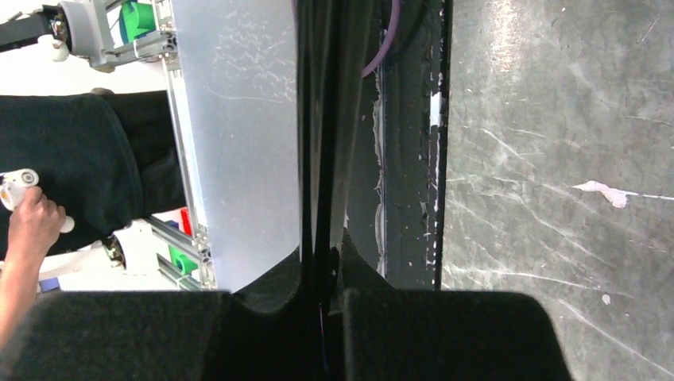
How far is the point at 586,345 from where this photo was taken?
10.89 inches

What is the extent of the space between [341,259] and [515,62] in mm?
241

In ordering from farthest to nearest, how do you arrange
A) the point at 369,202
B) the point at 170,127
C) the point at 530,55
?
the point at 170,127 → the point at 369,202 → the point at 530,55

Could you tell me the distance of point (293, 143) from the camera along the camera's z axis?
0.454 m

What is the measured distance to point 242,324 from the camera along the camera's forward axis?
0.124 ft

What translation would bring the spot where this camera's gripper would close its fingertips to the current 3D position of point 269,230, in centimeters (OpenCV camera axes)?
(-11.0, 4.7, 39.5)

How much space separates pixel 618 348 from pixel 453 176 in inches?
7.18

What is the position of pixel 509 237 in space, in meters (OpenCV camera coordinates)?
(0.144, 0.042, 0.298)

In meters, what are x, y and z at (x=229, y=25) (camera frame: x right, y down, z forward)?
(-0.163, -0.235, 0.492)

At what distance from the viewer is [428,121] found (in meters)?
0.323

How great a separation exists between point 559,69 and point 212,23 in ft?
1.570

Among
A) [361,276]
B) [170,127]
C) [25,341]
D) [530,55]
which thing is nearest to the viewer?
[25,341]

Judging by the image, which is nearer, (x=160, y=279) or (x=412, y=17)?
(x=412, y=17)

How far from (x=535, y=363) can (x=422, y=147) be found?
315mm

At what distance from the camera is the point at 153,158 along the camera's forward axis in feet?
3.142

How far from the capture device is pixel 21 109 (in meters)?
0.769

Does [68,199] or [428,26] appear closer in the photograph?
[428,26]

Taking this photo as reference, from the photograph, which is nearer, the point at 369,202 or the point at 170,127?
the point at 369,202

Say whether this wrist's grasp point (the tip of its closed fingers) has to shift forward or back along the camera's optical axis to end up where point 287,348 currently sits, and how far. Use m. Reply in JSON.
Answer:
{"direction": "back", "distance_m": 0.097}

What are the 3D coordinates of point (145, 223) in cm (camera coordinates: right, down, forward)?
(-51.2, 8.9, 88.5)

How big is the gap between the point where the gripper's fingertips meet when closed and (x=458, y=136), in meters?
0.203

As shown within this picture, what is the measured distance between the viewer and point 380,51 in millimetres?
334

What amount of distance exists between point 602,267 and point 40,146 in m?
1.050

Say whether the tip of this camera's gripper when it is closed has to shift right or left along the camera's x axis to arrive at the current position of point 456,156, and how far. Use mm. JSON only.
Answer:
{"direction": "right", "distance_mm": 109}

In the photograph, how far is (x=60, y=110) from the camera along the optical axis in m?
0.815

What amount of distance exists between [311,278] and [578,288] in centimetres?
27.1

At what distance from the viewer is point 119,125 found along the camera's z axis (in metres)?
0.886
